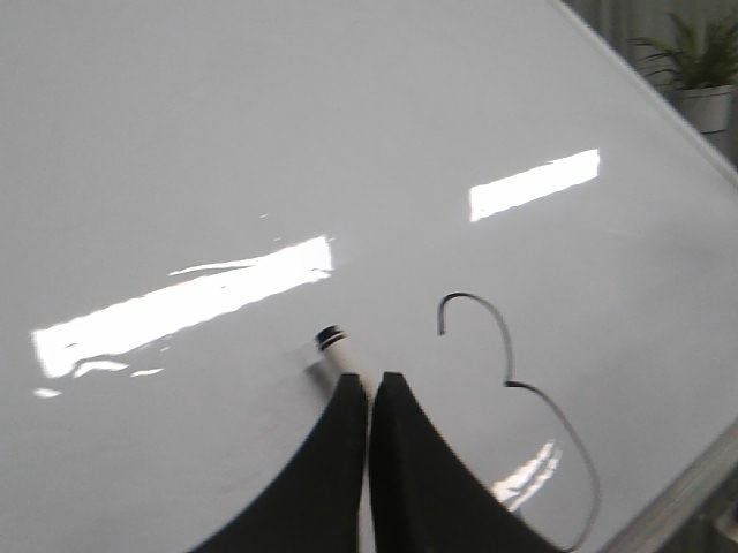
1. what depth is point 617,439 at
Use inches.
About 13 in from the camera.
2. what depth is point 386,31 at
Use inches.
About 18 in from the camera.
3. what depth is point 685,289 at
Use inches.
About 17 in from the camera.
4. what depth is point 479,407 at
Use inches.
About 12 in from the camera.
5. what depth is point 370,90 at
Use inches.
About 16 in from the camera.
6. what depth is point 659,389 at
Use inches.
About 14 in from the camera.
